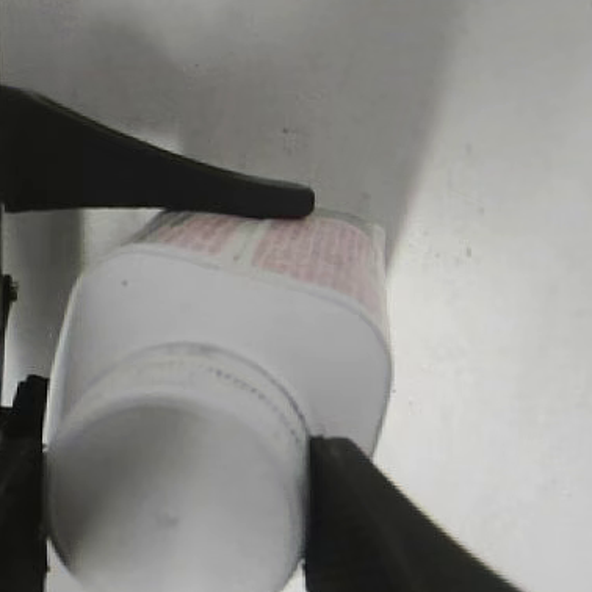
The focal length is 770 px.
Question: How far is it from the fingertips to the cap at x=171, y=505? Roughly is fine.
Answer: 1 cm

